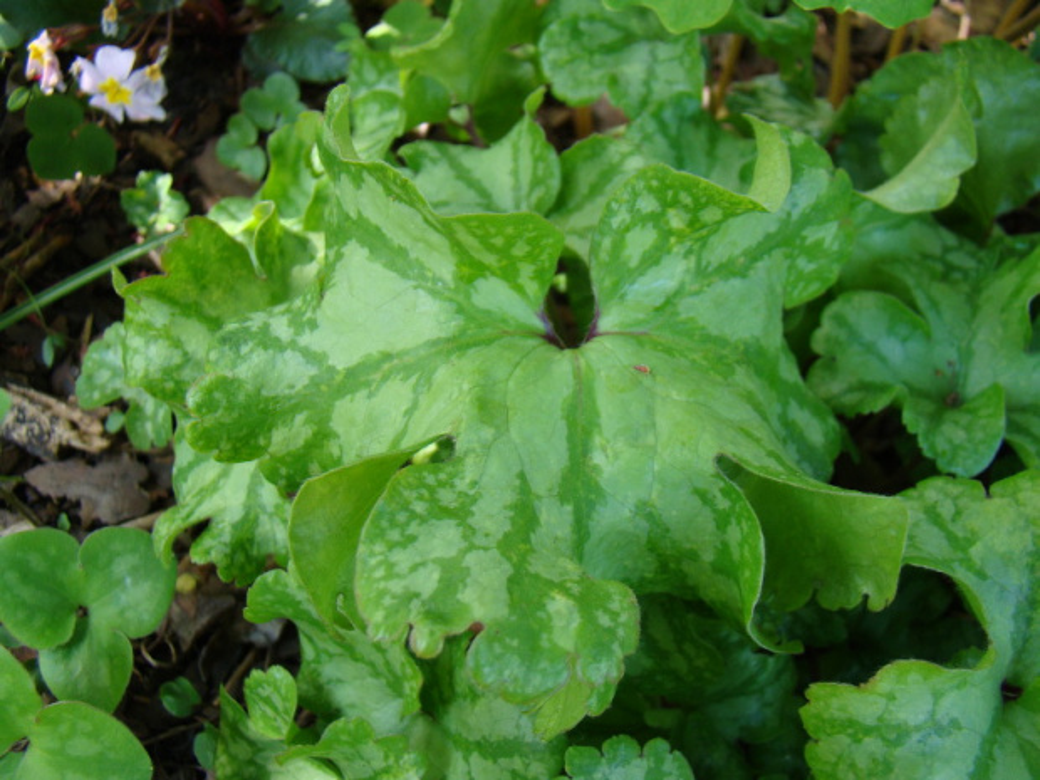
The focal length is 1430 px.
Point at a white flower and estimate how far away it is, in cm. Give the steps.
Pixel: (121, 84)
Edge pixels: (78, 59), (165, 111)
Size in pixels = √((165 - 78)² + (111 - 59)²) = 101 px
Actual size ≈ 1.5 cm
Depth = focal length × actual size / size in pixels = 1430 × 1.5 / 101 = 21.2 cm
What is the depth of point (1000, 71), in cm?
20.0
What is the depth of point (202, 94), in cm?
23.5
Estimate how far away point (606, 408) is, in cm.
16.2
